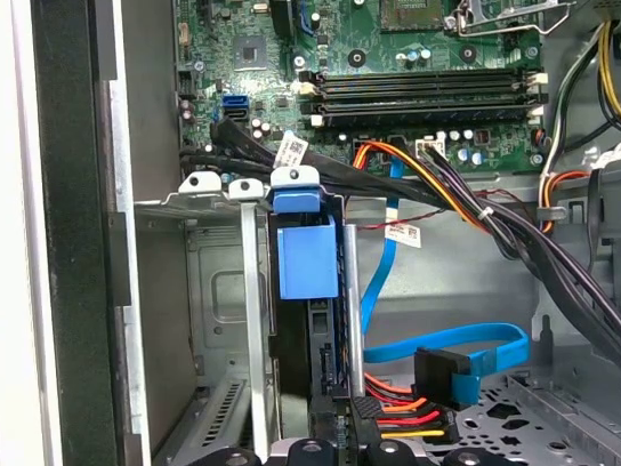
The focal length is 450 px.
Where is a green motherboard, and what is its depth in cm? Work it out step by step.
Pixel: (382, 19)
Edges: (177, 67), (539, 67)
Span in the image = 539 - 177 = 362 px
Actual span ≈ 24.3 cm
Depth = focal length * actual span / span in the image = 450 * 24.3 / 362 = 30.2 cm
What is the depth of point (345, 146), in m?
0.302
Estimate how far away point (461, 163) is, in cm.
30.4
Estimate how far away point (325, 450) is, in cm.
10.9
